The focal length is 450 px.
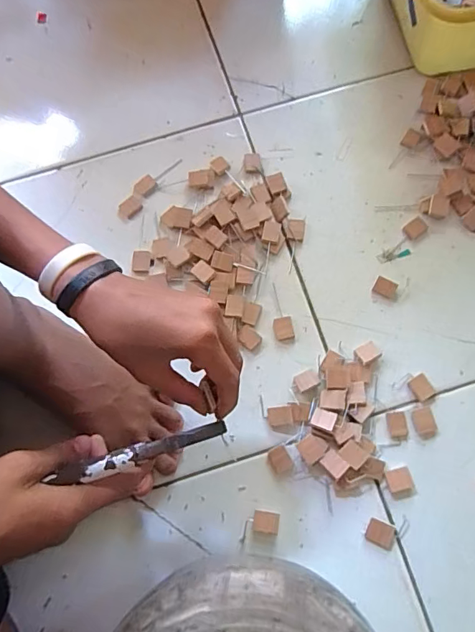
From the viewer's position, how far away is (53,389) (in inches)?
16.58

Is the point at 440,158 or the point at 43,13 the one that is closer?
the point at 440,158

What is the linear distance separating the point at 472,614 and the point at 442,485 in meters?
0.112

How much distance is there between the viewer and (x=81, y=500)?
0.332 m

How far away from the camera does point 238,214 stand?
52.0cm

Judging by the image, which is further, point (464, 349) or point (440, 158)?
point (440, 158)

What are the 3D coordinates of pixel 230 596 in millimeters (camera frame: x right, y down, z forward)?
(-4, 190, 314)

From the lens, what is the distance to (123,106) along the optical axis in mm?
585

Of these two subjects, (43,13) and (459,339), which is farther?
(43,13)

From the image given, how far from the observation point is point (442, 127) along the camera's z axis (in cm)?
53.4

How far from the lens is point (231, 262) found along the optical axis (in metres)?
0.506

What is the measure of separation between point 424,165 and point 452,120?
67mm

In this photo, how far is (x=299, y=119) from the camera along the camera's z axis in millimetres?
561

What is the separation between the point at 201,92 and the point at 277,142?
126mm

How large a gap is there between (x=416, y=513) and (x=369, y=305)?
213 millimetres

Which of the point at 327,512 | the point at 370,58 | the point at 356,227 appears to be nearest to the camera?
the point at 327,512

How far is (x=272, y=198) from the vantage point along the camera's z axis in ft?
1.738

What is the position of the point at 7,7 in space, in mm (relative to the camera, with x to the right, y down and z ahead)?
(-335, -450, 646)

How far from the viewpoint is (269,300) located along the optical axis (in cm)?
50.4

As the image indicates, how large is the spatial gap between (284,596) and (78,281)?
0.862ft

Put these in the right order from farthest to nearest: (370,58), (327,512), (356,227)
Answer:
1. (370,58)
2. (356,227)
3. (327,512)

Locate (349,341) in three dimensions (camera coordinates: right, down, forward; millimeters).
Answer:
(121, 27, 485)

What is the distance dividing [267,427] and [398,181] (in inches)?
12.85
